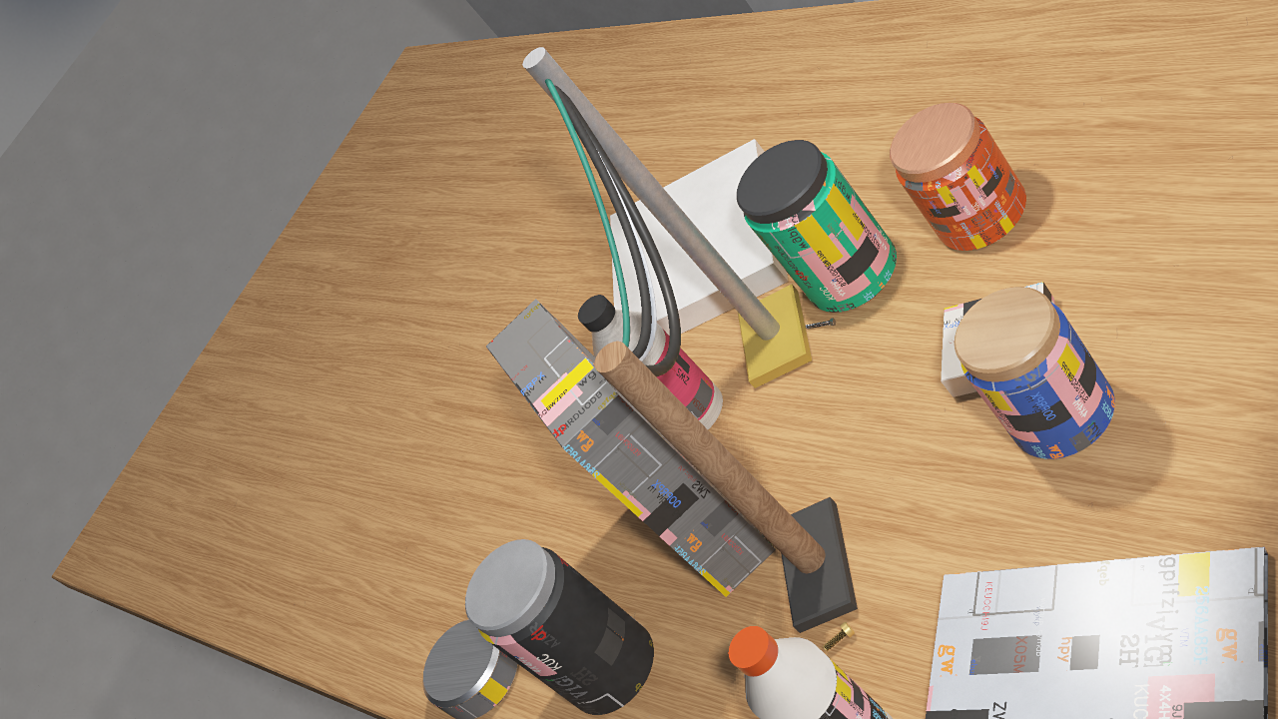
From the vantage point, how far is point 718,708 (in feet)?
3.907

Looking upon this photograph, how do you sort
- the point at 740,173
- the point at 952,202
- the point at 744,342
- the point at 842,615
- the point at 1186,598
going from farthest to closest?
the point at 740,173 → the point at 744,342 → the point at 952,202 → the point at 842,615 → the point at 1186,598

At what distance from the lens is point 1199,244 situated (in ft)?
3.899

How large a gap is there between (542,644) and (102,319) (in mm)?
3174

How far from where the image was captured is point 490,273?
1729 millimetres

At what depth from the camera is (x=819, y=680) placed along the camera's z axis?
1.011 m

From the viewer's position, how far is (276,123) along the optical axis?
4131mm

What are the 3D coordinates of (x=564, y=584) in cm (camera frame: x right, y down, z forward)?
(-5.7, 17.2, 117.4)

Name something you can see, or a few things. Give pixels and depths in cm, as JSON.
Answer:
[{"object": "box", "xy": [626, 449], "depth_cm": 113.6}, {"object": "jar", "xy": [1034, 372], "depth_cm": 107.5}]

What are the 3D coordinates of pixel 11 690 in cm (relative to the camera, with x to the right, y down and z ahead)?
(-131.2, 69.2, 322.0)

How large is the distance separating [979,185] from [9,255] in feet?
13.316

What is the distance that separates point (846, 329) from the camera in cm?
135.5

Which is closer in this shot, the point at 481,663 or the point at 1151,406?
the point at 1151,406

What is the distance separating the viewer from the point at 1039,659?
104.8 centimetres

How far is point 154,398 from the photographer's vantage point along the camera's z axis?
3.613 metres

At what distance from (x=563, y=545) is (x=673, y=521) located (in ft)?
0.769

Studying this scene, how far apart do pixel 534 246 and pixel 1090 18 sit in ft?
2.089
